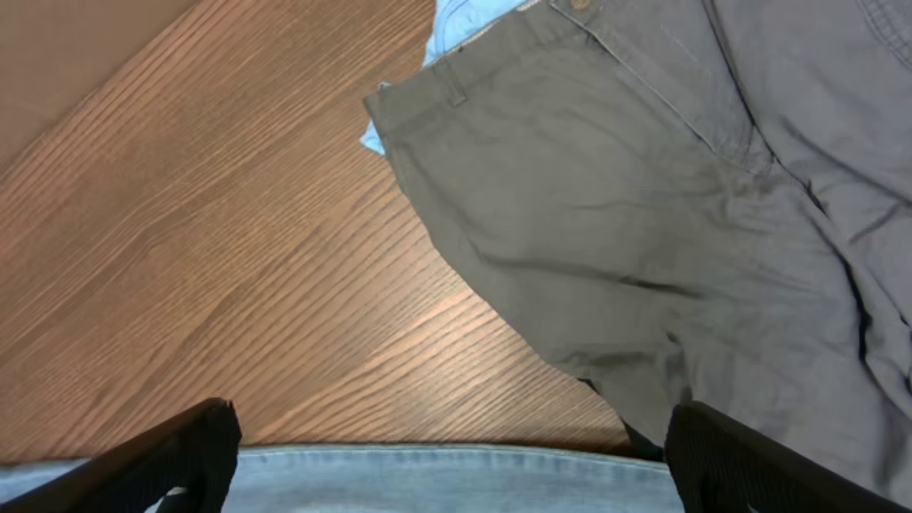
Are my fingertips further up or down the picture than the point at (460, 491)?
up
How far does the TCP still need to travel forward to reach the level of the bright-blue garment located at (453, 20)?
about 0.353m
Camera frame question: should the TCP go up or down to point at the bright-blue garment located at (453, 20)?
up
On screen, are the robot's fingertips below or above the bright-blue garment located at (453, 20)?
below
